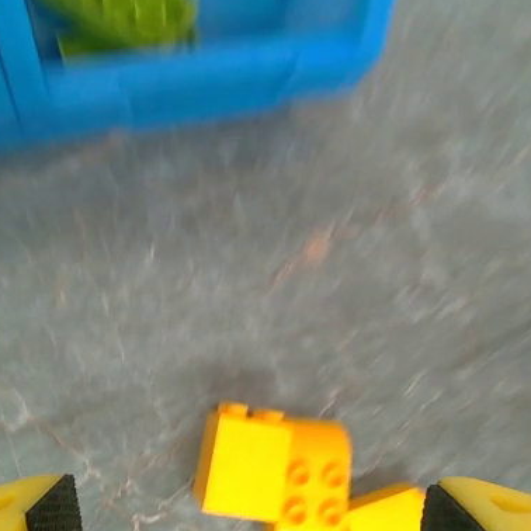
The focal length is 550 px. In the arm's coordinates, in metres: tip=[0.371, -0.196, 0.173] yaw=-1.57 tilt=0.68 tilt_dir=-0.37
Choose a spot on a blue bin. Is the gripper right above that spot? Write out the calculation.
Blue bin: at (211, 77)
Where the gripper would land: (154, 438)
Gap right in the picture ≈ 0.014 m
Gap up in the picture ≈ 0.144 m
Picture right, in the arm's axes = (cos(yaw), sin(yaw)) = (cos(-1.57), sin(-1.57)) = (0.001, -1.000)
Picture up, in the arm's axes = (-sin(yaw), cos(yaw)) = (1.000, 0.001)
Move = gap right * picture right + gap up * picture up = 0.014 * (0.001, -1.000) + 0.144 * (1.000, 0.001) = (0.144, -0.014) m
Target = tip + move = (0.371, -0.196) + (0.144, -0.014) = (0.515, -0.210) m
Length of the move = sqrt(0.144^2 + (-0.014)^2) = 0.145 m
Lined up (within 0.02 m)? 0.145 >= 0.02, so no
